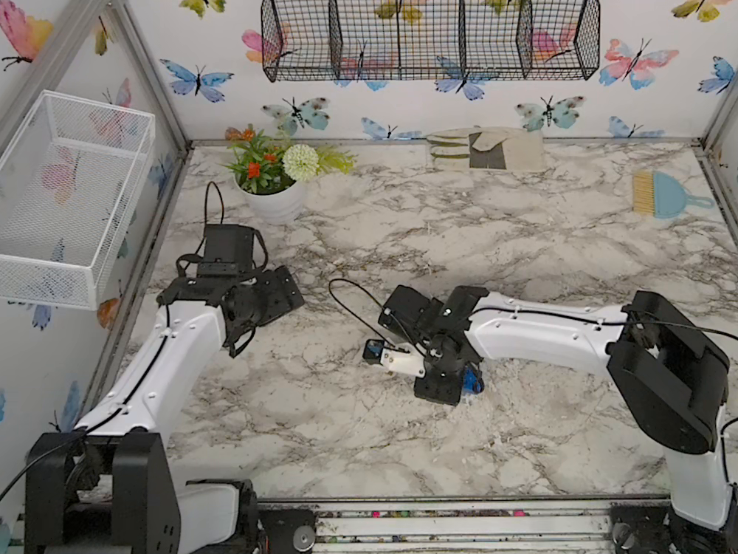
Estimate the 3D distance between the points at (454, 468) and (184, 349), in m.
0.468
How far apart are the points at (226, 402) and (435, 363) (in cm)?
36.7
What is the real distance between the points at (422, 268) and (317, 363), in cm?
25.1
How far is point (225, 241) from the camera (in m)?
0.684
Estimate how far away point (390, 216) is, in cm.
110.6
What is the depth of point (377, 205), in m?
1.124
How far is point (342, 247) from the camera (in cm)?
106.5
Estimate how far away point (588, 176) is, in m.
1.178
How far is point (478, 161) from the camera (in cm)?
119.1
